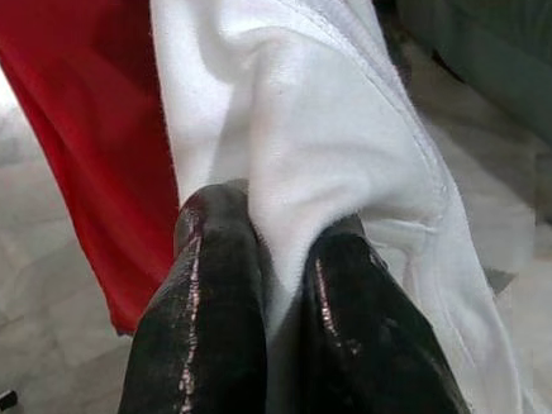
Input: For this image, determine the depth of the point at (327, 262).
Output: 0.067 metres
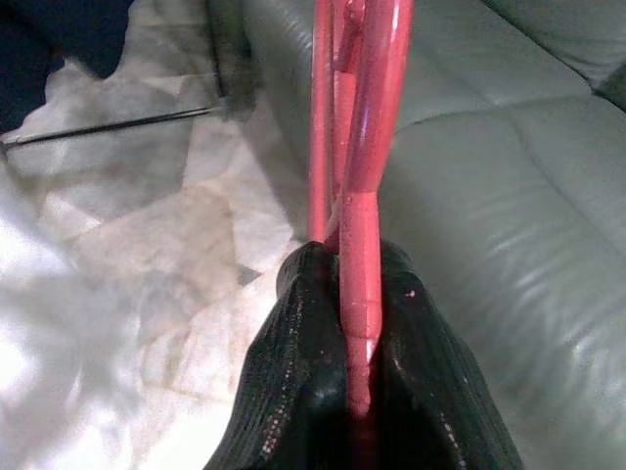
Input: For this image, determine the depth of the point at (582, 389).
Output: 0.419 metres
